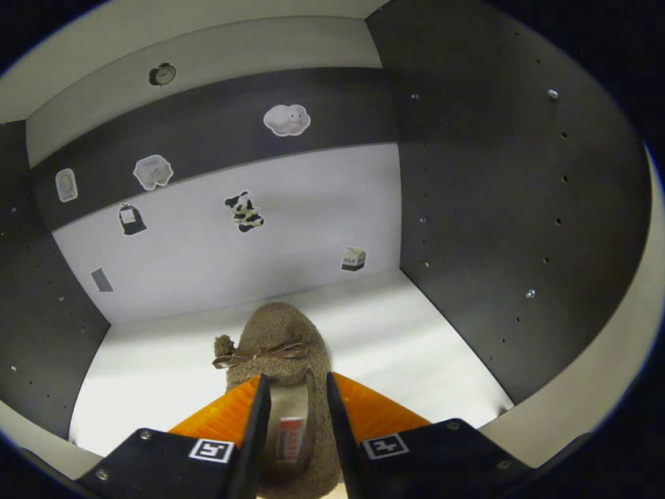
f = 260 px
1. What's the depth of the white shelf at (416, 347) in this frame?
253 mm.
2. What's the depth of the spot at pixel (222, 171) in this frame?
254 mm.
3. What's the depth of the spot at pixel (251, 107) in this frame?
227 mm.
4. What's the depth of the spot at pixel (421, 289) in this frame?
338 mm.
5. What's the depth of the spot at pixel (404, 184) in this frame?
309 mm.
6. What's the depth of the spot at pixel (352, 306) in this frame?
330 mm.
